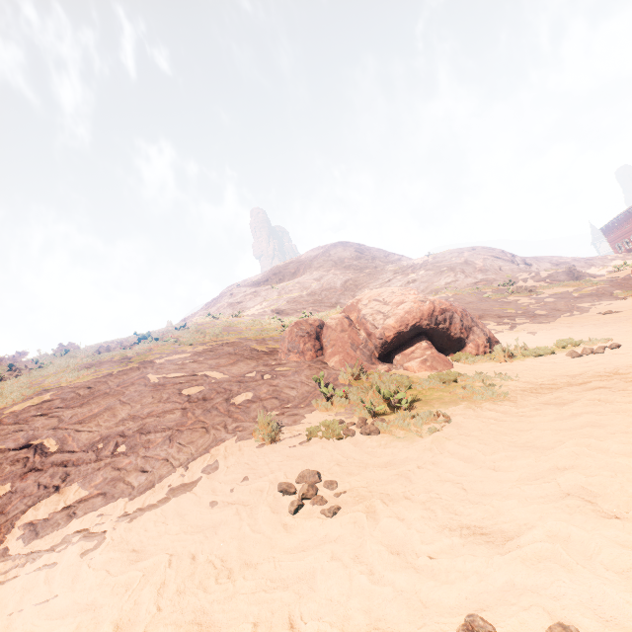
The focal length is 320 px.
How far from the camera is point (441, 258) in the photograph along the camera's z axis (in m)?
30.4

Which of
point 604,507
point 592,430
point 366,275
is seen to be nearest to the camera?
point 604,507

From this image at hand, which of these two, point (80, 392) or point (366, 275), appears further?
point (366, 275)

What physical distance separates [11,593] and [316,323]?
24.0 ft

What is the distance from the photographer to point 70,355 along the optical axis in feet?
42.0

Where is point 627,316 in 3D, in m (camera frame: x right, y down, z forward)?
(8.96, 0.01, 9.09)

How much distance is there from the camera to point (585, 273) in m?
21.1

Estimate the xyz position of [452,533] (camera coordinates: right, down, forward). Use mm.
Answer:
(954, 1518, 2203)

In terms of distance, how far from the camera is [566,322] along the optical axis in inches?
404

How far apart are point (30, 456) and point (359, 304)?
7.77 metres

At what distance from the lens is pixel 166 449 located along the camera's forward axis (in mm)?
4992

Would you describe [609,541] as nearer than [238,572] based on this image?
Yes

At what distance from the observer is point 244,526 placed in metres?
3.04

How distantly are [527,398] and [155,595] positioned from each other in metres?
4.82

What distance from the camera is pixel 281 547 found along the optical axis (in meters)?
2.63

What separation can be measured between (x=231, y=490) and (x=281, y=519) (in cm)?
105

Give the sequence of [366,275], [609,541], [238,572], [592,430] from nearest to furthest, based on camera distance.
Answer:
[609,541], [238,572], [592,430], [366,275]

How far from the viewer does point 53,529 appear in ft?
12.0

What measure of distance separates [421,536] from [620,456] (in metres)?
1.68

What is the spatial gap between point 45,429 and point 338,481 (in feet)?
17.7

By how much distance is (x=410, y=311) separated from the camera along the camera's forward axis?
7.79 meters

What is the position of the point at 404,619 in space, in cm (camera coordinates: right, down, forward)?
(46, 157, 164)

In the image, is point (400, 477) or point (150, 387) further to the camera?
point (150, 387)
